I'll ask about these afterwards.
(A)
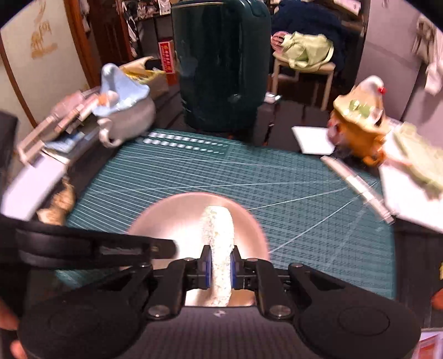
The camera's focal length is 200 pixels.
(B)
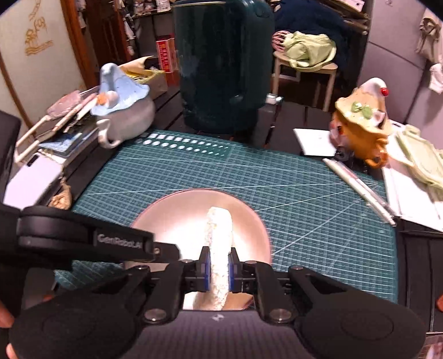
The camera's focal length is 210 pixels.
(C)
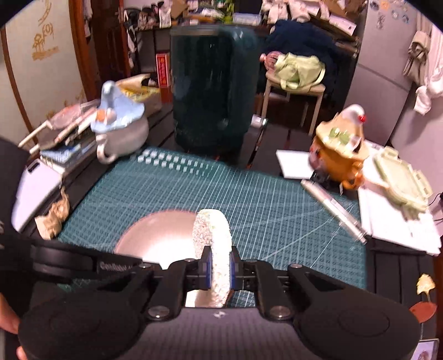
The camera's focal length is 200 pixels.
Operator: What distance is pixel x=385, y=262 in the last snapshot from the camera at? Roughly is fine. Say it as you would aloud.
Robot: twenty-three centimetres
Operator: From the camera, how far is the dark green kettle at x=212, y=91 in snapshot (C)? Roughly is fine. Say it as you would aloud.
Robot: twenty-eight centimetres
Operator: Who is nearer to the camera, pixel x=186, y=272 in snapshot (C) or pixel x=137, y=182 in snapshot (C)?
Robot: pixel x=186, y=272 in snapshot (C)
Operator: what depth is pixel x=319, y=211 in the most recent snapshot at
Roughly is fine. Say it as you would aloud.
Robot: twenty-nine centimetres
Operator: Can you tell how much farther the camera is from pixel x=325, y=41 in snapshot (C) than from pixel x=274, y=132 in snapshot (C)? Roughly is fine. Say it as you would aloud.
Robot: thirty-seven centimetres
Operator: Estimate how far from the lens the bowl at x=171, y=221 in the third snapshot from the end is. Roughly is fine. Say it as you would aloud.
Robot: eighteen centimetres
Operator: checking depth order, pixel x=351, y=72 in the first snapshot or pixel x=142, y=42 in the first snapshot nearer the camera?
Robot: pixel x=351, y=72 in the first snapshot
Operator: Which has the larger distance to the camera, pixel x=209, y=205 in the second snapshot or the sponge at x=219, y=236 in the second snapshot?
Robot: pixel x=209, y=205 in the second snapshot
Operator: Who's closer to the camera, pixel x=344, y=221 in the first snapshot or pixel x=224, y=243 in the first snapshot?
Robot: pixel x=224, y=243 in the first snapshot
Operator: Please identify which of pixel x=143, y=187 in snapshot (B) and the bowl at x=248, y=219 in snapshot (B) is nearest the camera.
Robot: the bowl at x=248, y=219 in snapshot (B)
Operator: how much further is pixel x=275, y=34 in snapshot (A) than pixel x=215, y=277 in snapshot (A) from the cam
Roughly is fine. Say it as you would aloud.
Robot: seventy-two centimetres
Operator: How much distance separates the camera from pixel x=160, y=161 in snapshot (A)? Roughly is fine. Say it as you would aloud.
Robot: thirty centimetres
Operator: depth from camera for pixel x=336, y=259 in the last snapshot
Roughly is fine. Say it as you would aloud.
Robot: twenty-four centimetres
